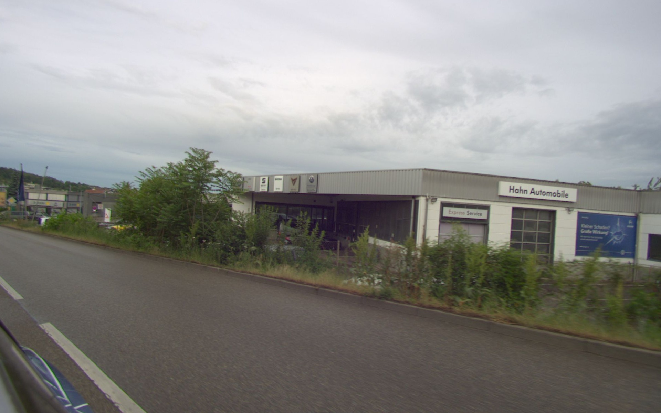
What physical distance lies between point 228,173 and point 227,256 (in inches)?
113

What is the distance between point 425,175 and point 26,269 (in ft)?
52.7

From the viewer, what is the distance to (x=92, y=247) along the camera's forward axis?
15302mm

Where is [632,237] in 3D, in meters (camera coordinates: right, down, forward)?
(19.08, 1.95, 21.30)

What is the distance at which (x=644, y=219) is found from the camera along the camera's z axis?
21085mm

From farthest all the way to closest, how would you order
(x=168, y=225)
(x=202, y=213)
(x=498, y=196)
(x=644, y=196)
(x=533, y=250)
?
(x=644, y=196) > (x=498, y=196) > (x=168, y=225) > (x=202, y=213) > (x=533, y=250)

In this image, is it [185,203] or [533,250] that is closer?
[533,250]

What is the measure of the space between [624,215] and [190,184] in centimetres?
2483

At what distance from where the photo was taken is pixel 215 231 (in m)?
10.4

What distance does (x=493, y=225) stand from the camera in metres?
18.9

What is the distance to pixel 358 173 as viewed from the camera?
68.9 feet

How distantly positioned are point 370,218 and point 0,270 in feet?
67.0

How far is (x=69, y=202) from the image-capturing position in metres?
73.5

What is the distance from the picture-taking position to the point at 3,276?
796 cm

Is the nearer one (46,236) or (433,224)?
(433,224)

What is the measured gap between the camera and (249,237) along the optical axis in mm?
9739

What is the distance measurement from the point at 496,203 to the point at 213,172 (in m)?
15.1

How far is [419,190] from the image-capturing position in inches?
706

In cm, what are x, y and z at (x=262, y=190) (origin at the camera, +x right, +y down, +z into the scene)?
(-520, -119, 2844)

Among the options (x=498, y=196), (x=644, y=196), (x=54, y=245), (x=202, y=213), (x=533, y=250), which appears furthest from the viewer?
(x=644, y=196)

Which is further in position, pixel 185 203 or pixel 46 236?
pixel 46 236

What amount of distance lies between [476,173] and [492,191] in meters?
1.38

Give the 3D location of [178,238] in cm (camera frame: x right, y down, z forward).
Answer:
(-500, 110, 1169)
